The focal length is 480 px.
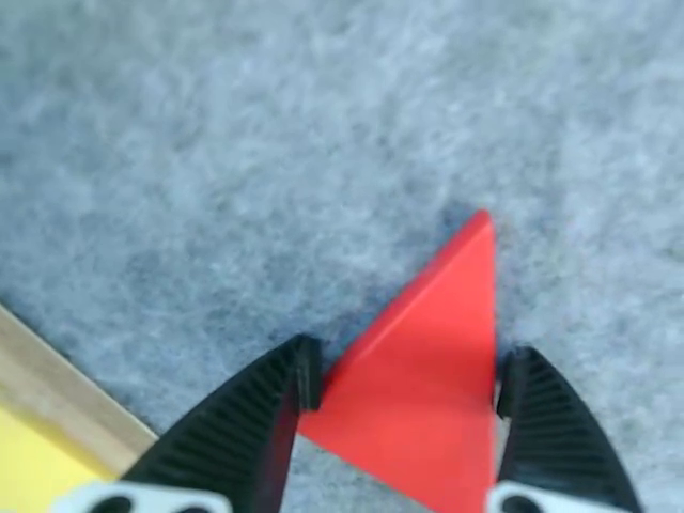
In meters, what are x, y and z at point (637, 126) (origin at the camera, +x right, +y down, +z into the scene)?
(0.054, -0.025, 0.092)

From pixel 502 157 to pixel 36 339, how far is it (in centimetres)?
11.2

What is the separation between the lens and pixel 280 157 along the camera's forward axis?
3.75 inches

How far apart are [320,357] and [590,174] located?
0.230 ft

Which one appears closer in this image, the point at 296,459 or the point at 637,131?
the point at 637,131

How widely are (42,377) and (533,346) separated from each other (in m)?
0.114

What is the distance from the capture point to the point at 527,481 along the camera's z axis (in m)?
0.079

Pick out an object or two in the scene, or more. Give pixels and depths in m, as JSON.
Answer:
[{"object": "red triangle", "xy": [428, 397], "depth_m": 0.112}]

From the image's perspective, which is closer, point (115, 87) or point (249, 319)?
point (115, 87)

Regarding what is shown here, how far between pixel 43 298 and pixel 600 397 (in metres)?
0.136

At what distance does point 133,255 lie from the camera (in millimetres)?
105

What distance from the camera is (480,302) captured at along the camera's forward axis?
10.1 centimetres

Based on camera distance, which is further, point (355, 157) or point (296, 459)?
point (296, 459)

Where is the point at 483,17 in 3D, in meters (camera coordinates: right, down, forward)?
(0.022, -0.042, 0.084)

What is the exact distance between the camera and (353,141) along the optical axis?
0.308 feet

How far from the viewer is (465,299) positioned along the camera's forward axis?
0.101 m

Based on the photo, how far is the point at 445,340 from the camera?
0.105 metres

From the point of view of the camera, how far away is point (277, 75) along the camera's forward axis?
8.9 centimetres
